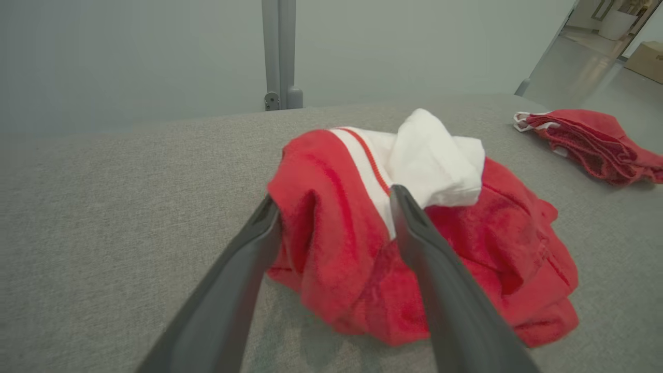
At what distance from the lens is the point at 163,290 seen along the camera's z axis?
0.15 metres

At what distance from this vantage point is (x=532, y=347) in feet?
0.49

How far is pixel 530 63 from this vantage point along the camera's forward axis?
36.40 inches

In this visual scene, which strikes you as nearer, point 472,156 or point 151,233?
point 472,156

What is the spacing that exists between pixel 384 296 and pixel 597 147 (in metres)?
0.33

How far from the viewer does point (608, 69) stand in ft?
7.25

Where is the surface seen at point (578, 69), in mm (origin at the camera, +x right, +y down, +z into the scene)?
(2130, -952, 2075)

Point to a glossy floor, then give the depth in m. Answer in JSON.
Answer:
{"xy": [575, 73], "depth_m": 1.987}

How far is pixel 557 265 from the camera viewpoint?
16.8 centimetres

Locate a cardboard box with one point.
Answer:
(647,62)

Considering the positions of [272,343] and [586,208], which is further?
[586,208]

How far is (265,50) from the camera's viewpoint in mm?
514

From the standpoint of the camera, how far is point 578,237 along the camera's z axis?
220 millimetres

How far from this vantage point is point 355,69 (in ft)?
2.09

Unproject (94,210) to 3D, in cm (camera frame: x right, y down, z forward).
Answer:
(-17.7, 2.3, 18.0)

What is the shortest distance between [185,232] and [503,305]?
0.683ft

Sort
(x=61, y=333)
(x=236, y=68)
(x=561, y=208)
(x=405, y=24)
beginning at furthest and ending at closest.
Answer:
(x=405, y=24), (x=236, y=68), (x=561, y=208), (x=61, y=333)

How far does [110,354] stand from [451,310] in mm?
171

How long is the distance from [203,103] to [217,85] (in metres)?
0.05
